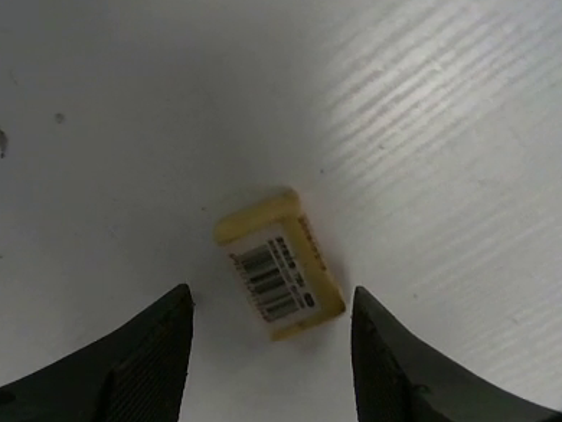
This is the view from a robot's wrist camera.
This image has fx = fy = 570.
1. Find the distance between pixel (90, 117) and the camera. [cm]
13.3
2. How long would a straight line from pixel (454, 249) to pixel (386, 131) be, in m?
0.038
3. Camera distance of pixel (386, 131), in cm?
13.8
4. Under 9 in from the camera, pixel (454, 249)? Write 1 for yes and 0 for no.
1
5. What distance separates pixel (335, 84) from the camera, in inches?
5.2
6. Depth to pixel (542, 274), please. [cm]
15.5
